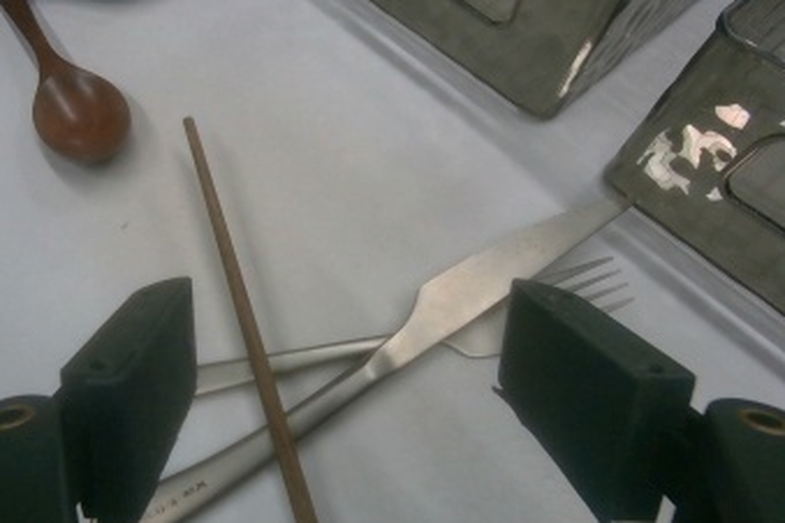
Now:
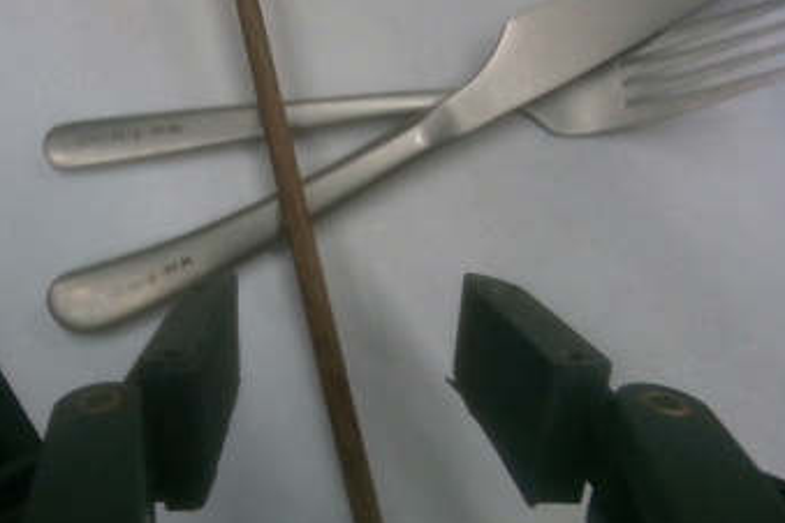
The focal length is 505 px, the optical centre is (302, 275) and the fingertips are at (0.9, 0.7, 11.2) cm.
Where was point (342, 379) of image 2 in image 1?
out of view
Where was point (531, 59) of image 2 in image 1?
[440, 309]
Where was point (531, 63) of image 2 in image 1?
[441, 312]
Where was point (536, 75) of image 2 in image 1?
[446, 320]
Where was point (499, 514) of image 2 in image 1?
out of view
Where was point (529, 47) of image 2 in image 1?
[437, 302]
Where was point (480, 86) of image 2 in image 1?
[408, 331]
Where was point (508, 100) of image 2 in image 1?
[429, 339]
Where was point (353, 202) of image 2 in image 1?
[326, 425]
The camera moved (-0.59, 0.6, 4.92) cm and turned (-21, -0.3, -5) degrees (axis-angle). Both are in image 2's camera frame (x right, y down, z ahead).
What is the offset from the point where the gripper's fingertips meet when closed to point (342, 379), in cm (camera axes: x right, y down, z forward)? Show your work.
Same point in image 1: out of view, so can't triangulate
Depth by eye ≈ 13.1 cm
Right of the camera = (x − centre x) × depth ÷ focal length = (342 − 302) × 13.1 ÷ 505 = 1.0 cm
Down from the camera = (y − centre y) × depth ÷ focal length = (379 − 275) × 13.1 ÷ 505 = 2.7 cm
From the fingertips = (right, down, depth) − fingertips = (1.0, 2.7, 13.1) − (0.9, 0.7, 11.2) = (0.1, 2.0, 1.9) cm
Between the fingers? no
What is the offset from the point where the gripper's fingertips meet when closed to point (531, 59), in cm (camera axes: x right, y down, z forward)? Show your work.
Same point in image 1: (440, 309)
Lens distortion: small
With the camera's turn undone = (440, 309) rotated by (21, 0.3, 5) degrees = (453, 132)
Disparity in x = 453 − 531 = -78 px
Pixels from centre = 453 − 302 = 151 px
Depth = (focal length × move right − pixels from centre × move ahead) ÷ disparity = (505 × (-0.59) − 151 × 4.92) ÷ (-78) = (-297.95 − 742.92) ÷ (-78) = -1040.87 ÷ (-78) = 13.3 cm
Right of the camera = (x − centre x) × depth ÷ focal length = (531 − 302) × 13.3 ÷ 505 = 6.0 cm
Down from the camera = (y − centre y) × depth ÷ focal length = (59 − 275) × 13.3 ÷ 505 = -5.7 cm
From the fingertips = (right, down, depth) − fingertips = (6.0, -5.7, 13.3) − (0.9, 0.7, 11.2) = (5.1, -6.4, 2.1) cm
Between the fingers? no
